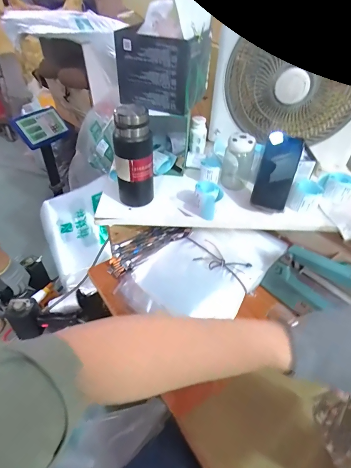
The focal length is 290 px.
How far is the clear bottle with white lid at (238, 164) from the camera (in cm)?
73.1
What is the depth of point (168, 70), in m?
0.618
